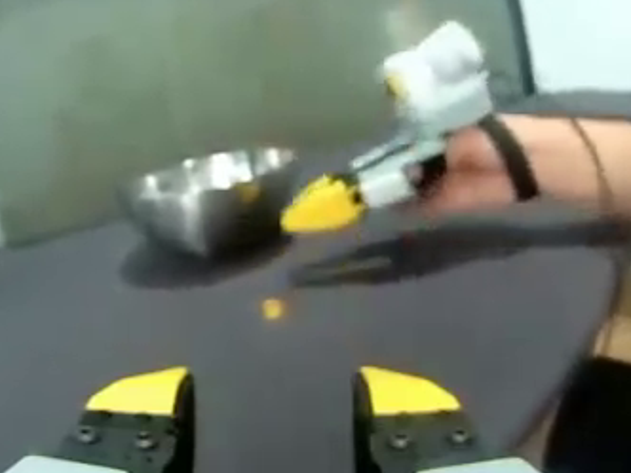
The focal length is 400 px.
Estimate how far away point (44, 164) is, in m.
0.65
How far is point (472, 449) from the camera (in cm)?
6.2
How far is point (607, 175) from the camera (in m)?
0.23
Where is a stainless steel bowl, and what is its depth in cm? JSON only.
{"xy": [210, 208], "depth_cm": 34.7}
